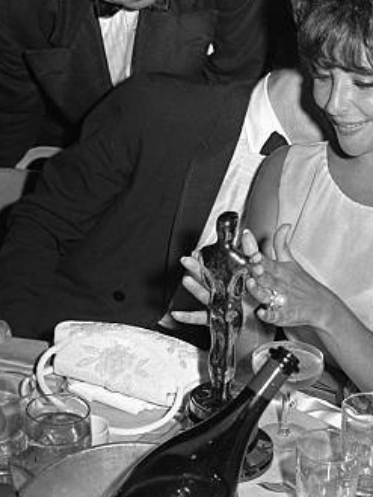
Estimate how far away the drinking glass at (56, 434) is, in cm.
143.2
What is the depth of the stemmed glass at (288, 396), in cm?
163.4
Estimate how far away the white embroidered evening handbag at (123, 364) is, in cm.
181.1
